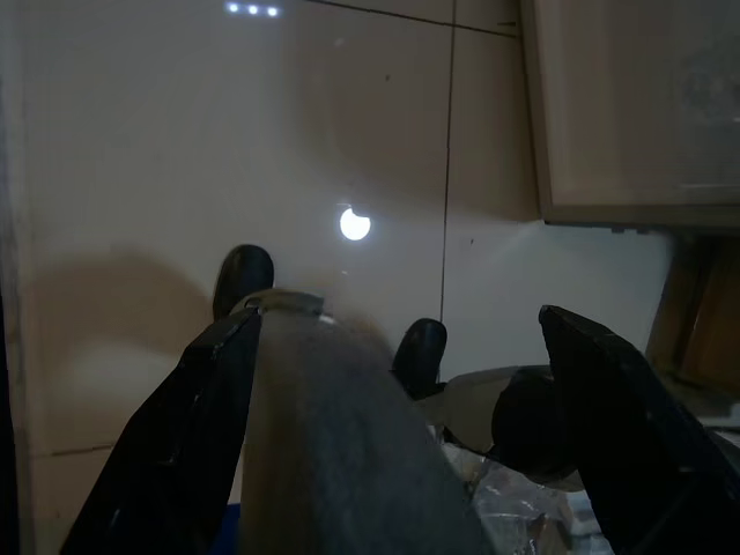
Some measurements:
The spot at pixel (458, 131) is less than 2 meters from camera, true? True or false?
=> true
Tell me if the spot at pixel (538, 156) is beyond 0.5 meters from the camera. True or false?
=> true
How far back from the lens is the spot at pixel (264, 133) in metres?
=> 0.595 meters
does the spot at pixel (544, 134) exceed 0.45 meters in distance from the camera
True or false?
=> true
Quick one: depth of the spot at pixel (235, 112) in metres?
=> 0.580 meters
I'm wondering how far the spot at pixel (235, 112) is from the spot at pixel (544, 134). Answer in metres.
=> 0.420 meters
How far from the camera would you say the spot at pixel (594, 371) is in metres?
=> 0.087 meters
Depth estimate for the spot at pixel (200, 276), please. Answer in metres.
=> 0.592 meters
